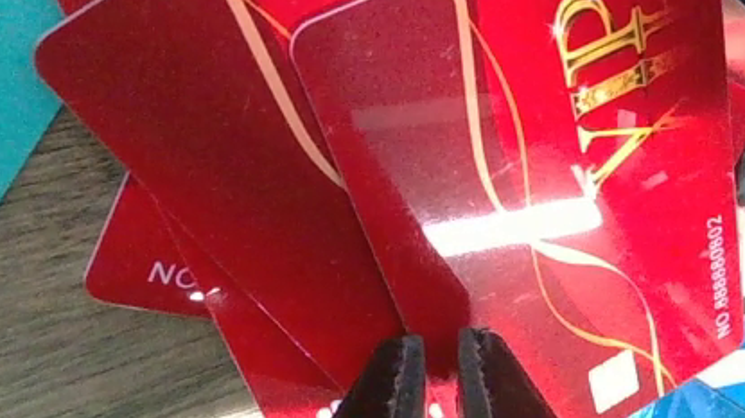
wrist cam says up or down from the gripper axis for the red card at (525, 113)?
Answer:
up
How far left or right should I steer the arm to line up with the red card at (525, 113)?
Answer:
right 0.4in
how far away is the red card at (525, 113) from the camera in this shot
Answer:
~3.4in
